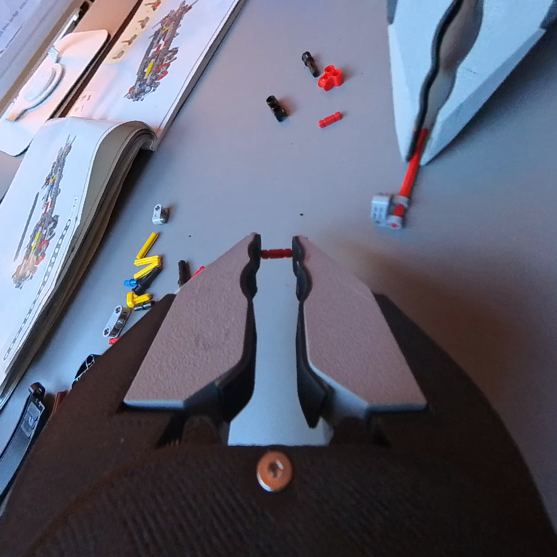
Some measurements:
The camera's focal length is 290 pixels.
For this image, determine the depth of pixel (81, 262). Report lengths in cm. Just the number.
24.3
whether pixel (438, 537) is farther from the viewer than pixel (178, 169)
no
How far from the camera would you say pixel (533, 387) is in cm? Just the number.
11.6
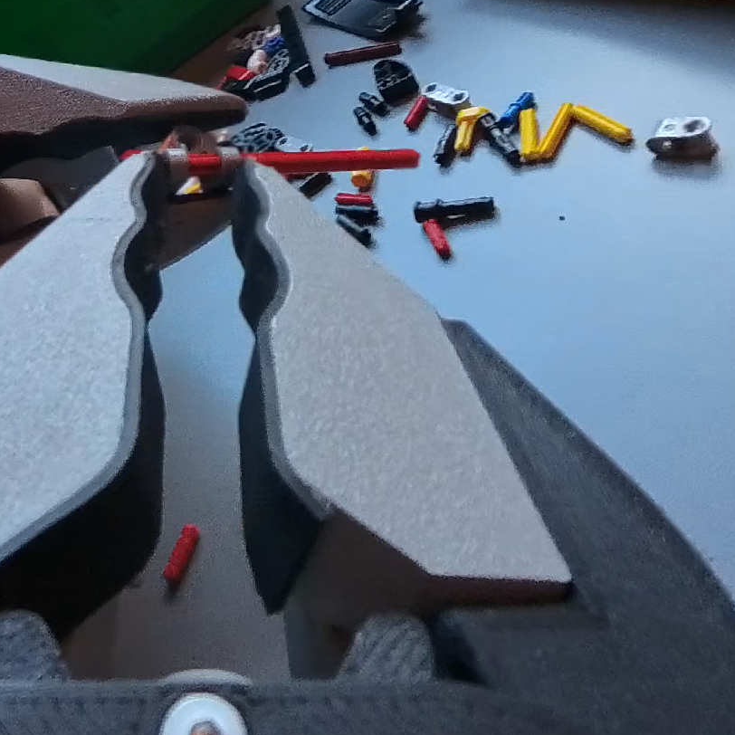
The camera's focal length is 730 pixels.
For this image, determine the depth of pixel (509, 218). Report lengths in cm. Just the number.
23.1
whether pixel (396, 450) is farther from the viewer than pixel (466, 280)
no
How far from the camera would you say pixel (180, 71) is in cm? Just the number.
41.9
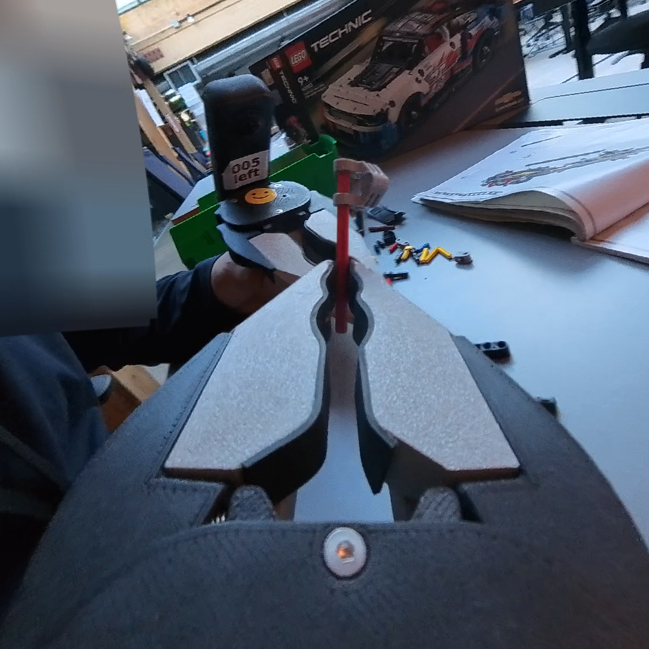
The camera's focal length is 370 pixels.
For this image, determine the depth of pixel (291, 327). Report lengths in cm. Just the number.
9.9
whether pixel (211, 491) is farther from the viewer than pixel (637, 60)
no
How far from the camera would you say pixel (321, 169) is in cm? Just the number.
52.3
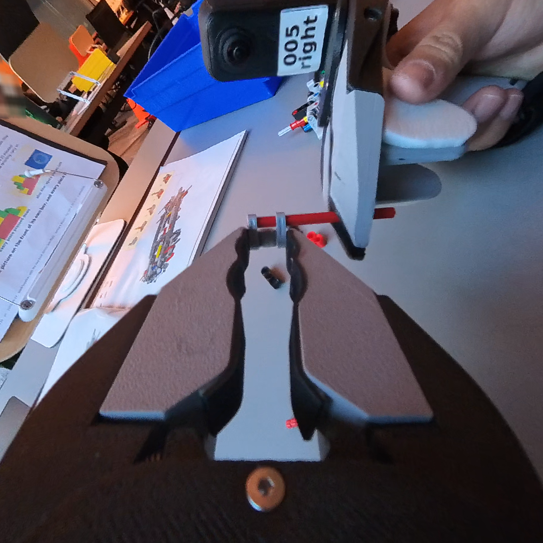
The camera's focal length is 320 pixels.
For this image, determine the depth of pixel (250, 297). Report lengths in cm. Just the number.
26.8
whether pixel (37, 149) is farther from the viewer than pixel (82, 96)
no
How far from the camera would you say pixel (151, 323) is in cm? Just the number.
8.5
